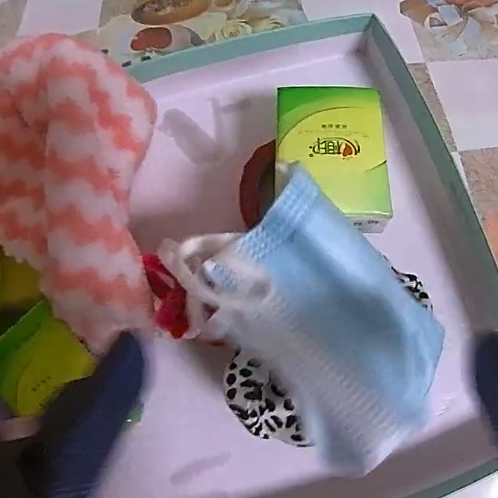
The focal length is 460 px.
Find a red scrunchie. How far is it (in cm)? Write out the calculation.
Position in the image: (169, 302)
Edges: (161, 260), (176, 339)
Apparent size = sqrt((176 - 161)**2 + (339 - 260)**2) = 80 px
Real size ~ 3.1 cm
Depth = focal length * real size / apparent size = 460 * 3.1 / 80 = 17.8 cm
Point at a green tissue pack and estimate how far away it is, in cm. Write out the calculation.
Position in the image: (334, 152)
Edges: (290, 163), (387, 153)
Apparent size = sqrt((387 - 290)**2 + (163 - 153)**2) = 98 px
Real size ~ 4.1 cm
Depth = focal length * real size / apparent size = 460 * 4.1 / 98 = 19.2 cm
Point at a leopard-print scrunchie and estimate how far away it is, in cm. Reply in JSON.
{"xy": [258, 397], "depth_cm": 14.6}
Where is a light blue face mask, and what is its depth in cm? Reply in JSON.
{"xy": [334, 308], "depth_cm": 14.6}
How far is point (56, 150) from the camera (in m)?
0.140
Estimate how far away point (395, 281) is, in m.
0.153
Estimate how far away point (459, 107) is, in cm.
24.8
